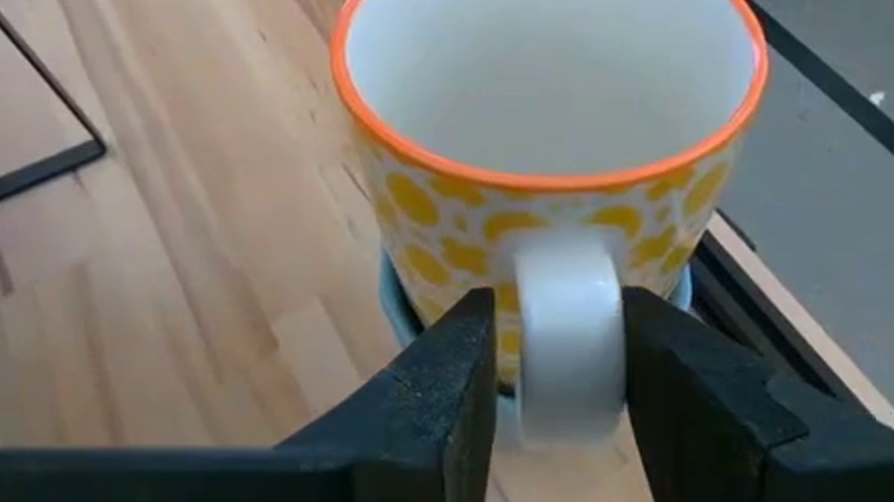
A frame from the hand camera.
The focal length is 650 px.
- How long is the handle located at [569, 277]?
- Somewhere around 3.3 cm.
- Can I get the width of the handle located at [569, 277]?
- roughly 1.5 cm
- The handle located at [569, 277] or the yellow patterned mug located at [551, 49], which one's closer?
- The handle is in front.
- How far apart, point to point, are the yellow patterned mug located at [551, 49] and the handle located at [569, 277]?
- Roughly 6.8 cm.
